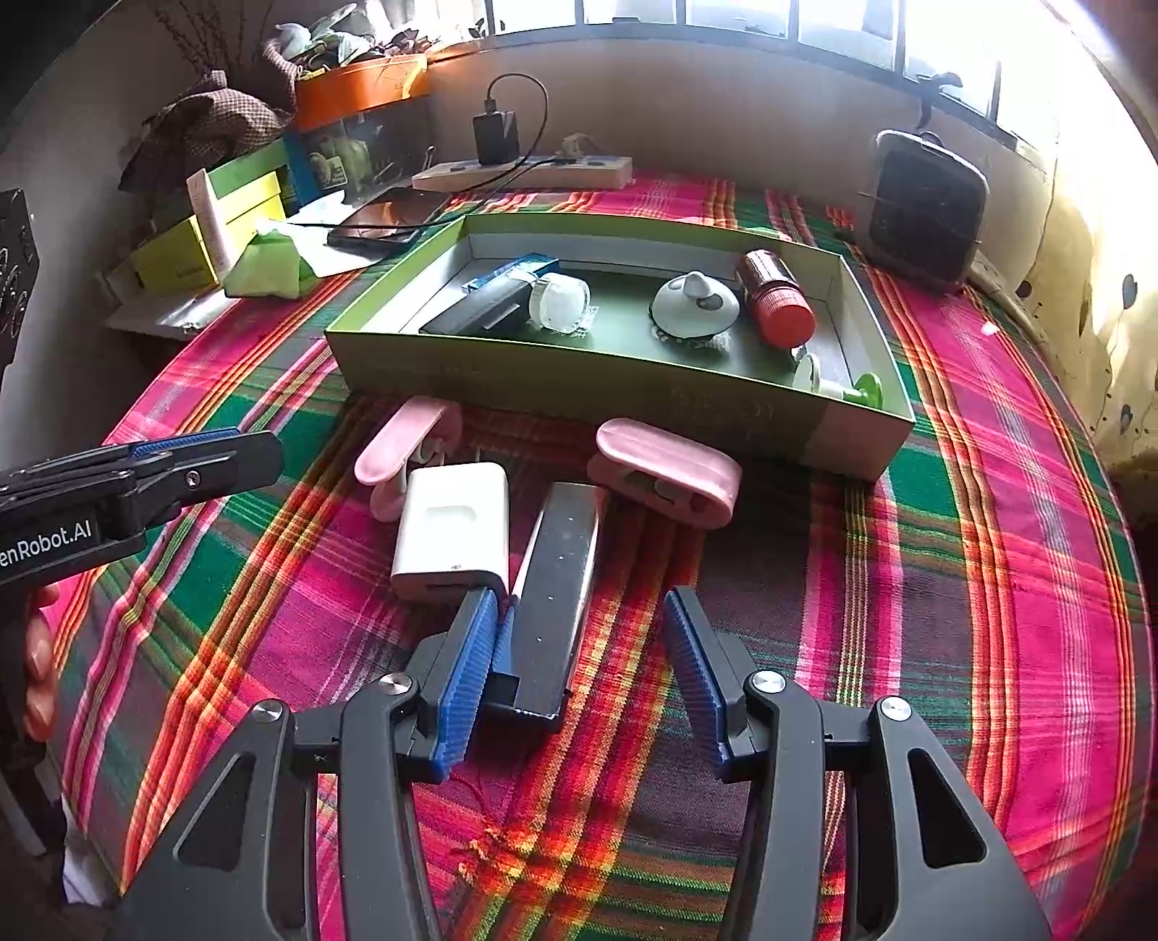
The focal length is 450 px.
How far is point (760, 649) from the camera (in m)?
0.115
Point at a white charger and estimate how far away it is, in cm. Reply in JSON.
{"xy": [453, 529], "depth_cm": 12.2}
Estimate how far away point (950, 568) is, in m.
0.123
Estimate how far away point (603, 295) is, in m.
0.230
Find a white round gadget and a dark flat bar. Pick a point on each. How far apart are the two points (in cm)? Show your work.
White round gadget: at (695, 305), depth: about 19.3 cm
Dark flat bar: at (554, 601), depth: about 11.7 cm
Difference across the image: about 13.2 cm
Depth difference = 19.3 - 11.7 = 7.6 cm
Distance = sqrt(difference across the image^2 + depth difference^2) = sqrt(13.2^2 + 7.6^2) = 15.2 cm
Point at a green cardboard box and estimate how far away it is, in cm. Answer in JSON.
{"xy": [580, 377], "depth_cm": 15.1}
